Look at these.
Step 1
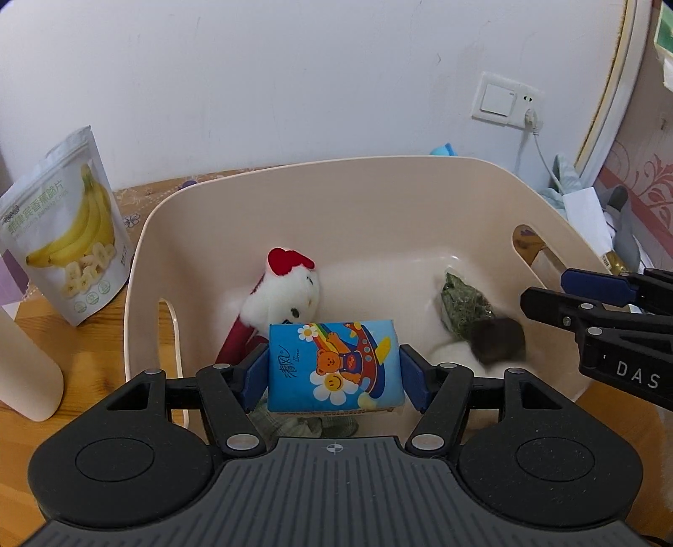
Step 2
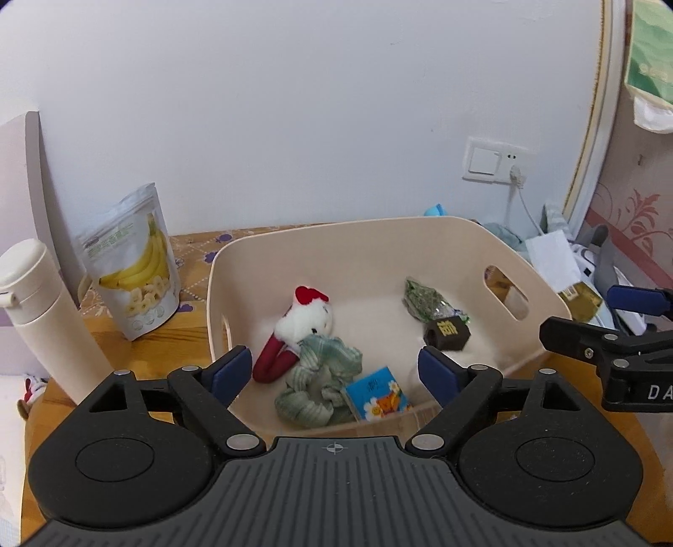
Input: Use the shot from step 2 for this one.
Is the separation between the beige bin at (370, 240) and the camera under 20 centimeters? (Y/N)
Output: N
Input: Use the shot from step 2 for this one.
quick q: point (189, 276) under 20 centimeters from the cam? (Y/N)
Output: N
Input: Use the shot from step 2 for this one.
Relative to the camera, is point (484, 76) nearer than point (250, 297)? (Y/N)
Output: N
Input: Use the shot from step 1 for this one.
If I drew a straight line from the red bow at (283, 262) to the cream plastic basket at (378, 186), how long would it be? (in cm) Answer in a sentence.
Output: They're about 9.5 centimeters apart.
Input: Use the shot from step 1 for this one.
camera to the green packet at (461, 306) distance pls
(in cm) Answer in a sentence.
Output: It's roughly 24.1 centimeters from the lens.
